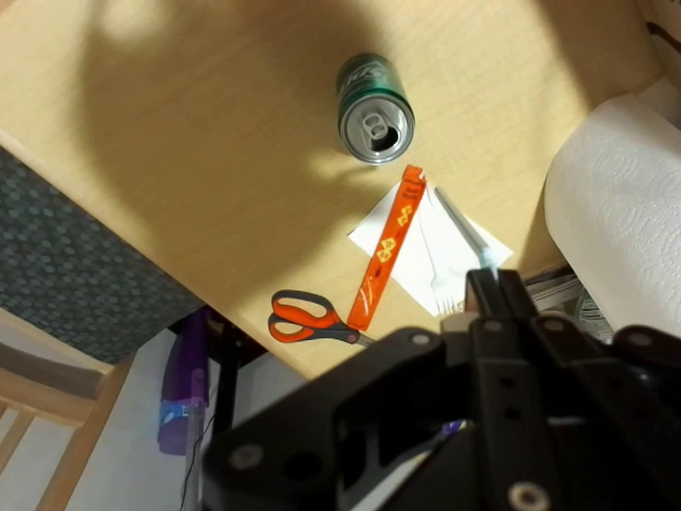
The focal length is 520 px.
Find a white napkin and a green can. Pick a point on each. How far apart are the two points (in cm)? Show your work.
White napkin: at (414, 274), depth ≈ 58.2 cm
Green can: at (376, 123), depth ≈ 37.3 cm
Offset across the image ≈ 12.0 cm
Depth offset = 58.2 − 37.3 = 20.9 cm
Straight-line distance = √(offset across the image² + depth offset²) = √(12.0² + 20.9²) = 24.1 cm
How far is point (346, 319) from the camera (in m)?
0.611
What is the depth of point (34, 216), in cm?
80.7
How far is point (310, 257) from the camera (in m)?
0.558
